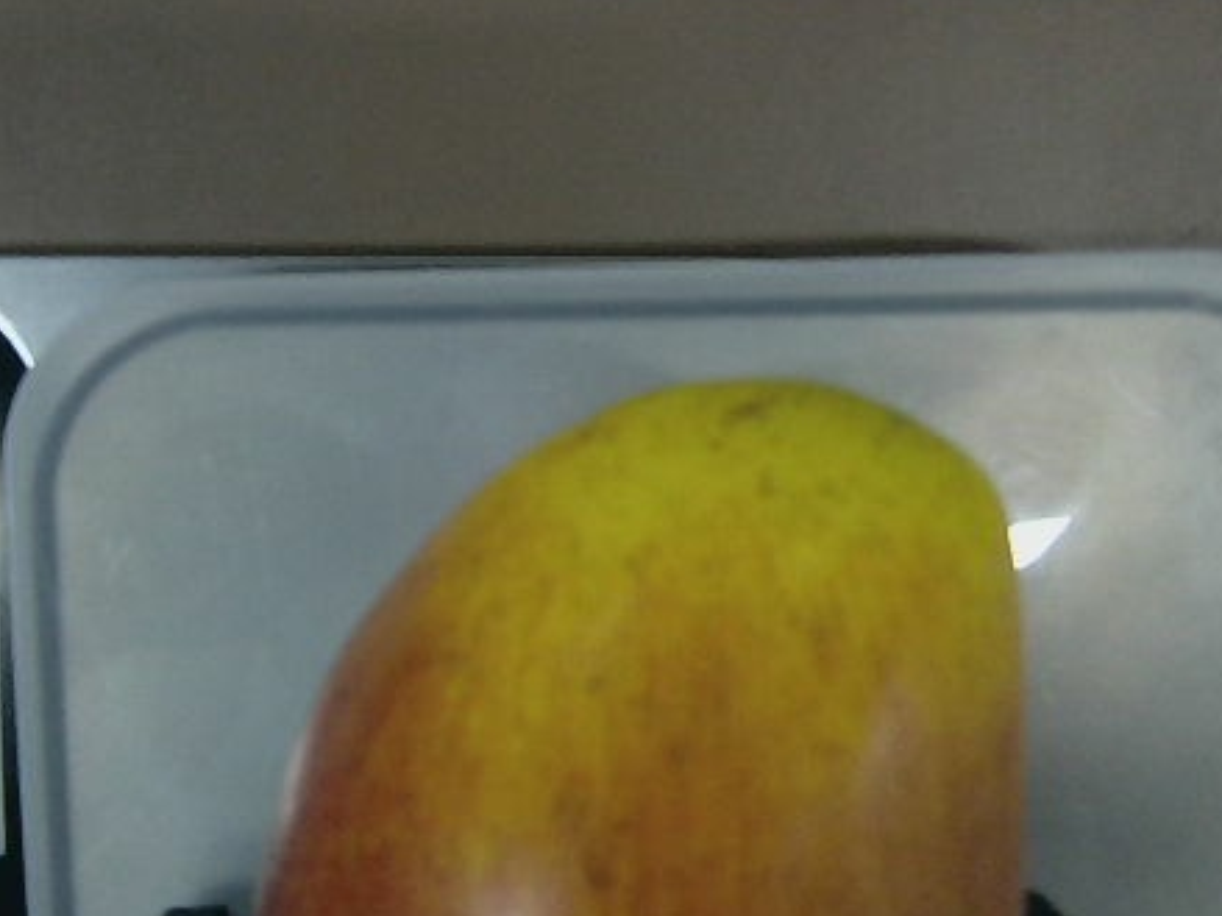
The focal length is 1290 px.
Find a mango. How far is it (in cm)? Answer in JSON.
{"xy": [663, 767], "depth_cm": 11.2}
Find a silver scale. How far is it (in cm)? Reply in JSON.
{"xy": [1181, 516], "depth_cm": 14.1}
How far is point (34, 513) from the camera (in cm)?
14.4
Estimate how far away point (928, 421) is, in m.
0.141
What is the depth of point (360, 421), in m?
0.141
